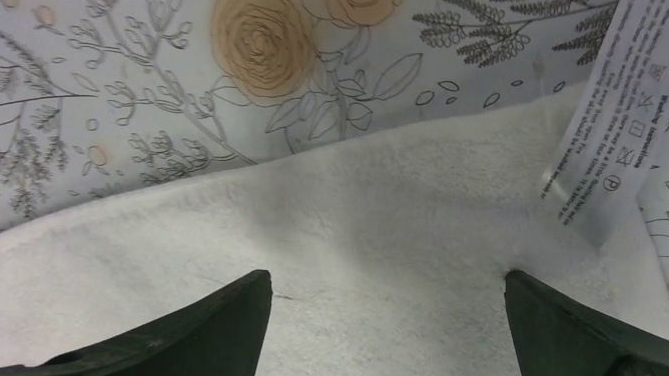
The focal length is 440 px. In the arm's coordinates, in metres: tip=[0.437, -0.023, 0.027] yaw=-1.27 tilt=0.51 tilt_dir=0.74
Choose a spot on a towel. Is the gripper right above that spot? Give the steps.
Towel: at (390, 221)
Going straight down, the gripper lands at: (400, 248)
Offset right in the image ≈ -0.004 m
Offset up in the image ≈ 0.011 m
Image right, in the arm's axes = (cos(yaw), sin(yaw)) = (cos(-1.27), sin(-1.27)) = (0.296, -0.955)
Image up, in the arm's axes = (-sin(yaw), cos(yaw)) = (0.955, 0.296)
Move = offset right * image right + offset up * image up = -0.004 * (0.296, -0.955) + 0.011 * (0.955, 0.296) = (0.009, 0.007) m
New position = tip + move = (0.437, -0.023) + (0.009, 0.007) = (0.446, -0.016) m
Length of the move = sqrt(0.009^2 + 0.007^2) = 0.011 m
Lined up (within 0.02 m)? 0.011 < 0.02, so yes
